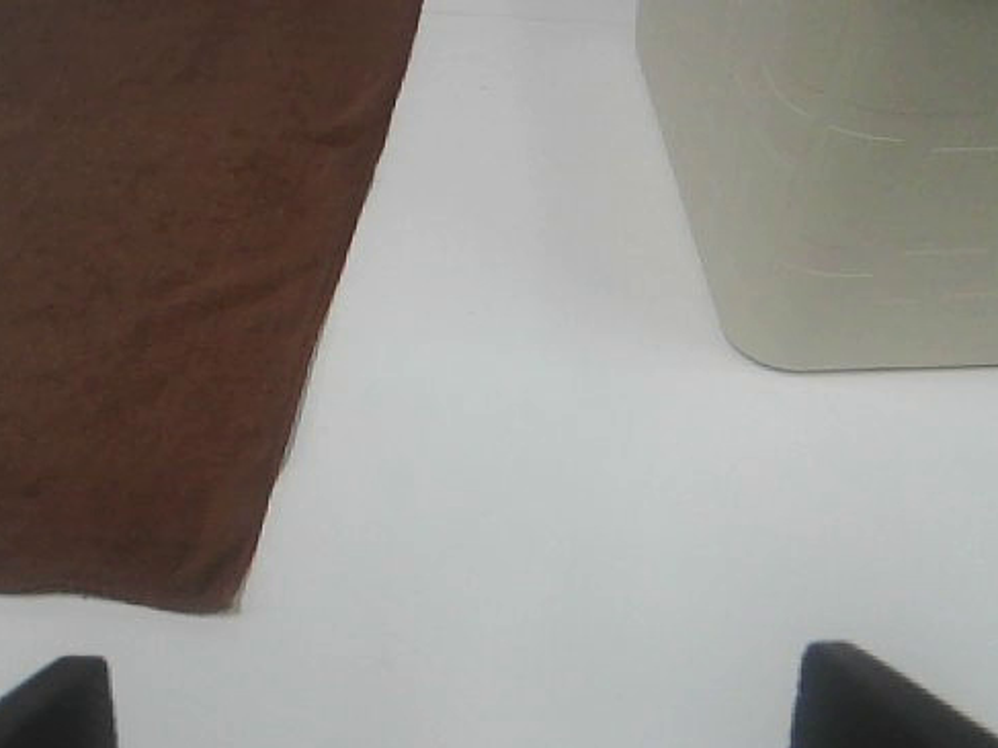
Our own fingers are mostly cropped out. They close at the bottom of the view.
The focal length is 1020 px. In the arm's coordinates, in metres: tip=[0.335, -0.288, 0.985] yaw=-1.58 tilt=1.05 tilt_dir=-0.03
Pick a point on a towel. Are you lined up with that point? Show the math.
Towel: at (76, 285)
Spot straight below the gripper: below the picture
Error right in the picture ≈ -0.164 m
Error up in the picture ≈ 0.337 m
Picture right, in the arm's axes = (cos(yaw), sin(yaw)) = (cos(-1.58), sin(-1.58)) = (-0.009, -1.000)
Picture up, in the arm's axes = (-sin(yaw), cos(yaw)) = (1.000, -0.009)
Move = error right * picture right + error up * picture up = -0.164 * (-0.009, -1.000) + 0.337 * (1.000, -0.009) = (0.338, 0.161) m
Target = tip + move = (0.335, -0.288) + (0.338, 0.161) = (0.673, -0.127) m
Distance to move = sqrt(0.338^2 + 0.161^2) = 0.374 m
Lined up (within 0.02 m)? 0.374 >= 0.02, so no
